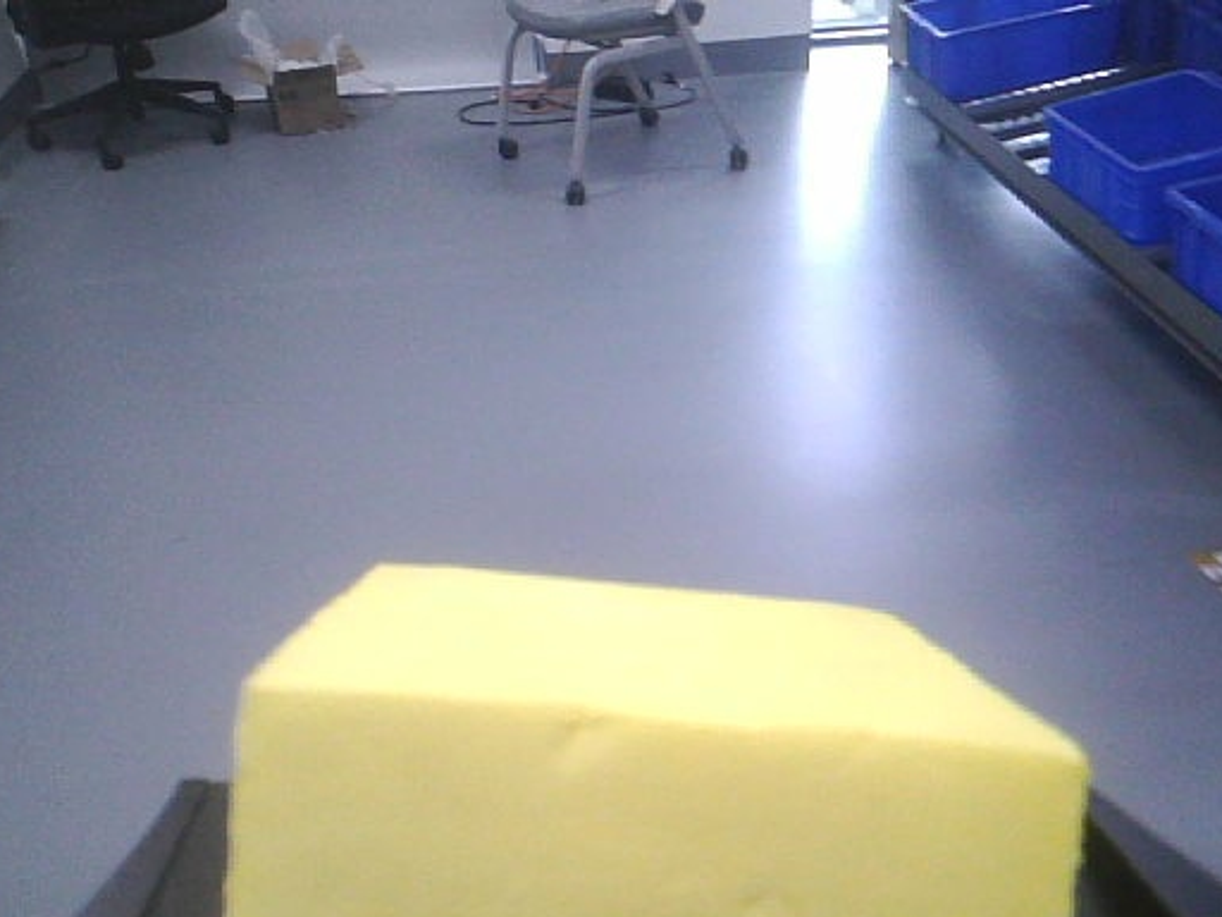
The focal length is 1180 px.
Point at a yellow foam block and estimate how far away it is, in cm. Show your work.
Position in the image: (647, 815)
Endpoints: (229, 852), (1076, 882)
Apparent size = √((1076 − 229)² + (882 − 852)²) = 848 px
Physical size ≈ 5.8 cm
Depth = focal length × physical size ÷ apparent size = 1180 × 5.8 ÷ 848 = 8.1 cm
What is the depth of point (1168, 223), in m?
2.098
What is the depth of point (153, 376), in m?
2.410
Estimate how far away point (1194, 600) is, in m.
1.689
